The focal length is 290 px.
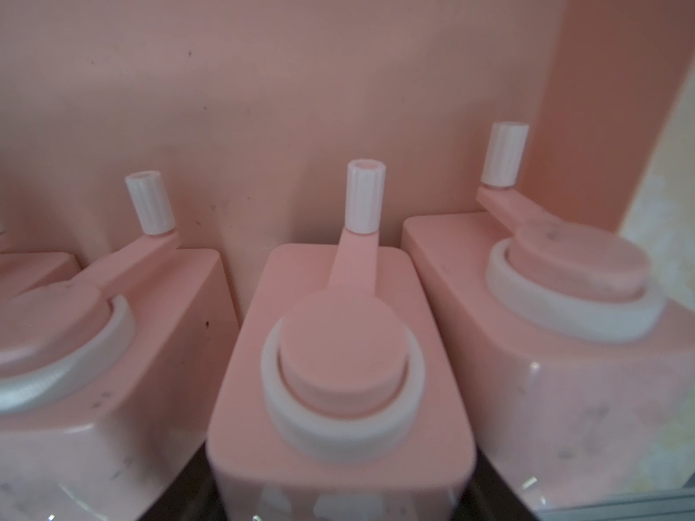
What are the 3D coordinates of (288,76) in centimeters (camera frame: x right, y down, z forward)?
(-2.1, -6.1, 10.0)

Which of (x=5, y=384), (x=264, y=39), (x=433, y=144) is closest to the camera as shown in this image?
(x=5, y=384)

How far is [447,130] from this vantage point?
0.113m

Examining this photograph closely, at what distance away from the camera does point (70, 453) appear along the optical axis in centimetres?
6.4

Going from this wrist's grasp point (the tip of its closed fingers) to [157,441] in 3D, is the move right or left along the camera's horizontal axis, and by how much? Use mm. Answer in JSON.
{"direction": "left", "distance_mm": 48}

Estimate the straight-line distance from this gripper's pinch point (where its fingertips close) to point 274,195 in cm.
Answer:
8.0

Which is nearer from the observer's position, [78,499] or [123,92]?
[78,499]

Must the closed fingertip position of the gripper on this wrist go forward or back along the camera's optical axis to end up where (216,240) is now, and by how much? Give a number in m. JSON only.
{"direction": "forward", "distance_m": 0.029}

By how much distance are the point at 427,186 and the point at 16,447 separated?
5.53 inches

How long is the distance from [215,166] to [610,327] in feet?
0.413

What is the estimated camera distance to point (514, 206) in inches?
3.79

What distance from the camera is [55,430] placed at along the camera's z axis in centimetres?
6.1

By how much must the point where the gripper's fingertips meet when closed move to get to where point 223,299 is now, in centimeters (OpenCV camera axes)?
(-5.0, -3.2, 2.8)

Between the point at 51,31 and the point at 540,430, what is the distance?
0.581ft

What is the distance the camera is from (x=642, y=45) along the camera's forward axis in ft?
0.267

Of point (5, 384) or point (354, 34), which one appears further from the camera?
point (354, 34)

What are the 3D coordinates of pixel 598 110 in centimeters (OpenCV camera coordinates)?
(7.9, -4.4, 9.5)

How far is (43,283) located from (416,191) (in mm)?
152

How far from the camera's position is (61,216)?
0.115 meters

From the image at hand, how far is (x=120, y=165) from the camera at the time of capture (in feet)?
0.355

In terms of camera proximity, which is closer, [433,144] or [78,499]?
[78,499]

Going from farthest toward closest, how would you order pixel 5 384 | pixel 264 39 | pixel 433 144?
pixel 433 144
pixel 264 39
pixel 5 384

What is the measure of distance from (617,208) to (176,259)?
0.513 feet

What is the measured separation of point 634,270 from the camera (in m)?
0.064

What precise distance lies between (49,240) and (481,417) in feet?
0.572

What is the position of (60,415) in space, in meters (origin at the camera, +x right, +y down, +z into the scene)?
(-0.064, 0.032, 0.063)

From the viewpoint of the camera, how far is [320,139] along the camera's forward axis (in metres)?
0.111
